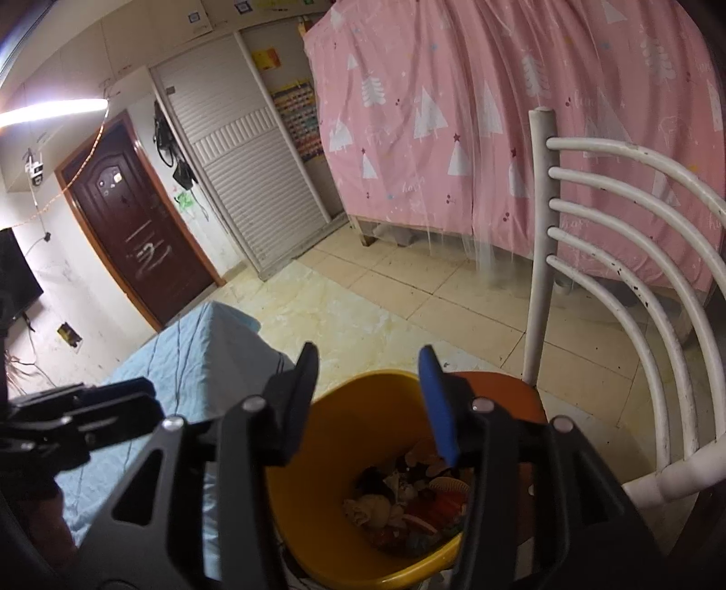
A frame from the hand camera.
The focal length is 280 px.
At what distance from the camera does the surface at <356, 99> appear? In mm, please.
1211 millimetres
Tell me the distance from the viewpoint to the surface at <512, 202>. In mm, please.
875 millimetres
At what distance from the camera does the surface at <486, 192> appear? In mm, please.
961 millimetres
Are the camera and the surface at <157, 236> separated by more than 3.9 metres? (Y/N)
N
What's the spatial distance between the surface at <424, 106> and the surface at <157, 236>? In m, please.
2.459 metres
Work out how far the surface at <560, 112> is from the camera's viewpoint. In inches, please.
24.5 inches
